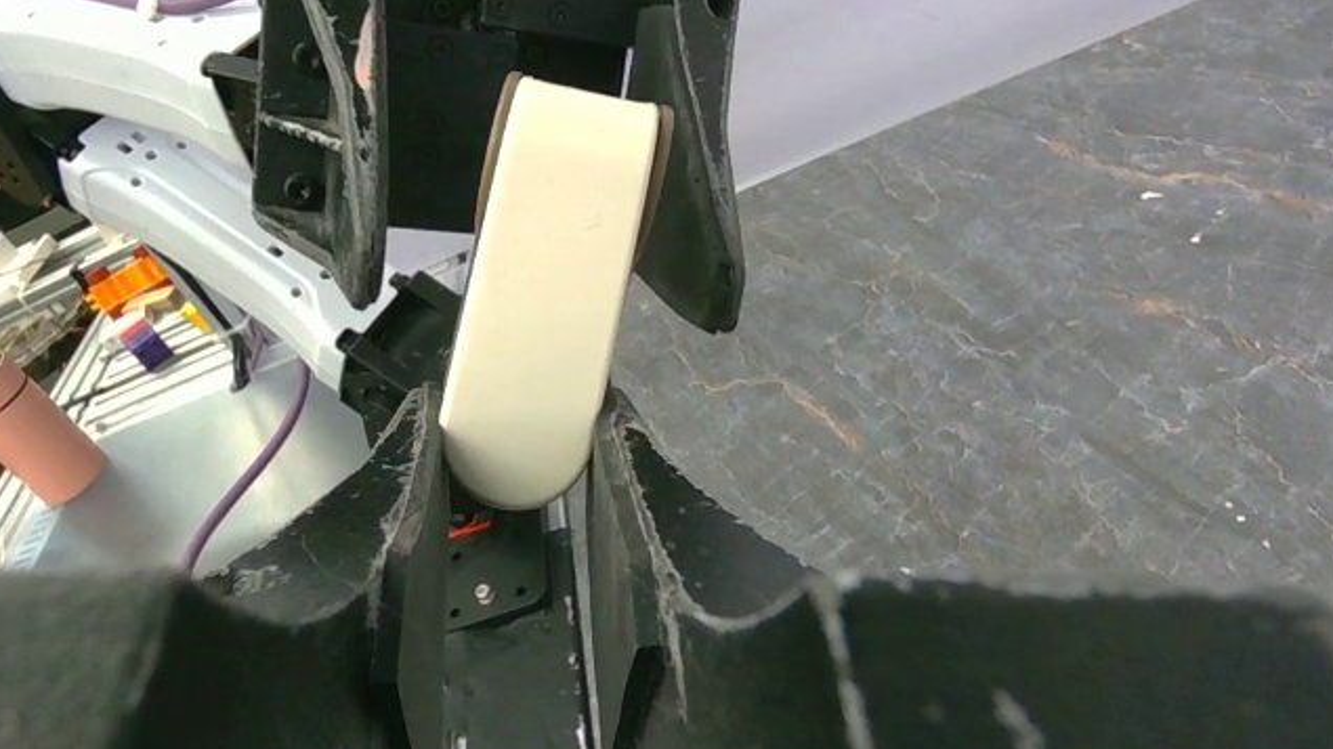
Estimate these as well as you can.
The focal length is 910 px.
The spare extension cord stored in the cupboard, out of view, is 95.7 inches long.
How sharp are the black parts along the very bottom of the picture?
Blurry and out of focus
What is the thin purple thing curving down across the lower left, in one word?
Cable
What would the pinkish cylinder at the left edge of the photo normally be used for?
It looks like a bottle, which is normally used for holding drinks.
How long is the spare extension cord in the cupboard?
95.7 inches
Do you know how wide the object located at <551, 290> is in inches? Just the number.
0.8
